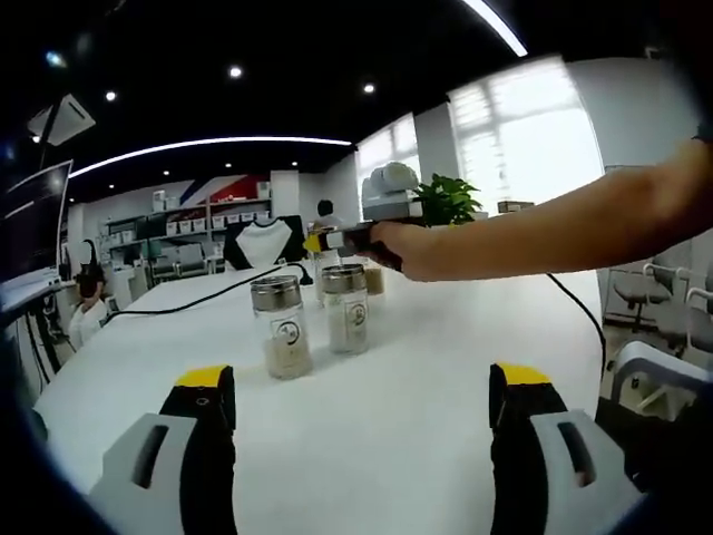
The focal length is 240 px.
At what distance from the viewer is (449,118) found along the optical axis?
2363 mm

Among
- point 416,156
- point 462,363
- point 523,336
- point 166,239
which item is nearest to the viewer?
point 462,363

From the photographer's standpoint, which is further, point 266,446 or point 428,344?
point 428,344

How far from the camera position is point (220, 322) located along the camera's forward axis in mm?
325

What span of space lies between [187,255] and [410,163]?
4036 mm

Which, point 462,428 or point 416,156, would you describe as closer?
point 462,428

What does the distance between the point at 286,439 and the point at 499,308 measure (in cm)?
32.5

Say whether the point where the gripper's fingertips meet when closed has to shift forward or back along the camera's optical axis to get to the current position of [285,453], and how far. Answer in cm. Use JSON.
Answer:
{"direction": "back", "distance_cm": 2.3}

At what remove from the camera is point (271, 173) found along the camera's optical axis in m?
4.74

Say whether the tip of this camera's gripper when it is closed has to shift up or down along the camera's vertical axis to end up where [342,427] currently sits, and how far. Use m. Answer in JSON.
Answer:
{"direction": "down", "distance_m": 0.055}

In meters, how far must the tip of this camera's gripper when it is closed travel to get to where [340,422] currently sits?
0.06

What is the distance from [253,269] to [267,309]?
0.96 meters

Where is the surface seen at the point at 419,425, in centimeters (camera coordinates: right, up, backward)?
(3.6, -10.3, -12.3)

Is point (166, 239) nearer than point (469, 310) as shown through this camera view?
No

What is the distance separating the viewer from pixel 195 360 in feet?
0.66

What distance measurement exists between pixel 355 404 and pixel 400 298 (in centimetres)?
28.0

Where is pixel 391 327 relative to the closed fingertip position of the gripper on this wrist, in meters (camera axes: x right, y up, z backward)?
(0.039, -0.028, -0.170)

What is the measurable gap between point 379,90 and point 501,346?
3.60 meters

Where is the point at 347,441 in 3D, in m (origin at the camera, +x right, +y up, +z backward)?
(-0.010, -0.107, -0.113)

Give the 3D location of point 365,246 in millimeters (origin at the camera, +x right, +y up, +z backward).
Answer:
(3, 25, -302)

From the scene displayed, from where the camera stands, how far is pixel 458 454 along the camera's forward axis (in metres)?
0.09

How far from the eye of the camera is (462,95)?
210.2cm

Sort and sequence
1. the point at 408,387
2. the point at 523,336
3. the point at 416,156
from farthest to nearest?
1. the point at 416,156
2. the point at 523,336
3. the point at 408,387

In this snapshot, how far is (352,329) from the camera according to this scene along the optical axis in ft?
0.73

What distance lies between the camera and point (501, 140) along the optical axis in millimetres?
1903

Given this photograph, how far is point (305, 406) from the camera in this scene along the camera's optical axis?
0.487ft

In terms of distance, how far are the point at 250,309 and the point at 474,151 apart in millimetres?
2736
